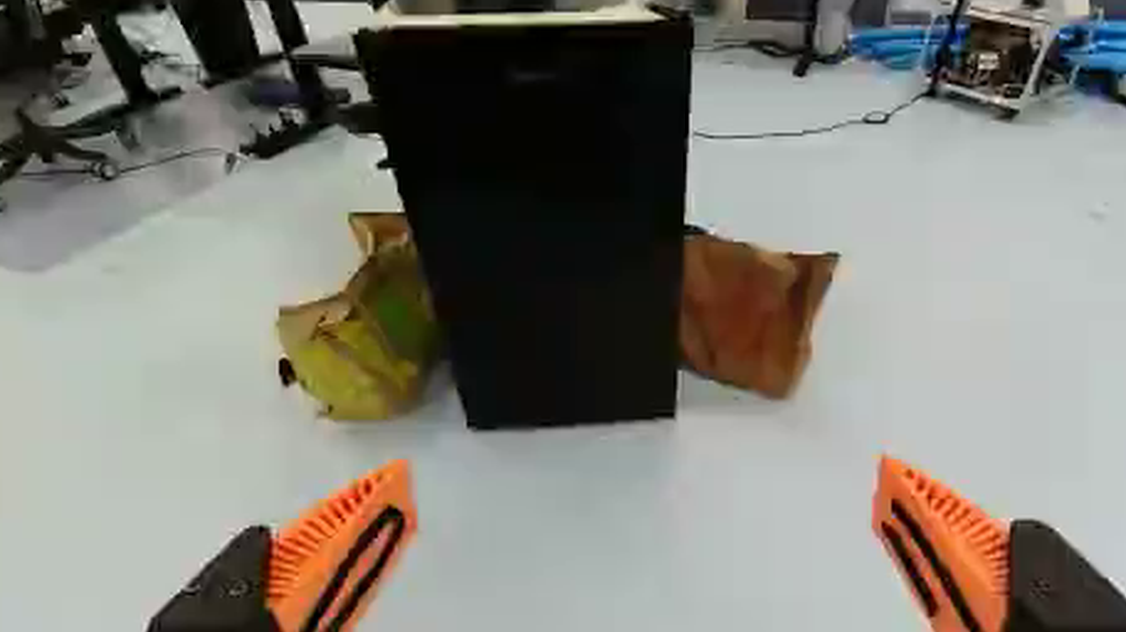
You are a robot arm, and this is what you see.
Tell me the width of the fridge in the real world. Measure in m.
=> about 0.45 m
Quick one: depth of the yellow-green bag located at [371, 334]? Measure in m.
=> about 1.29 m
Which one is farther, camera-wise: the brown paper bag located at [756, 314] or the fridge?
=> the brown paper bag
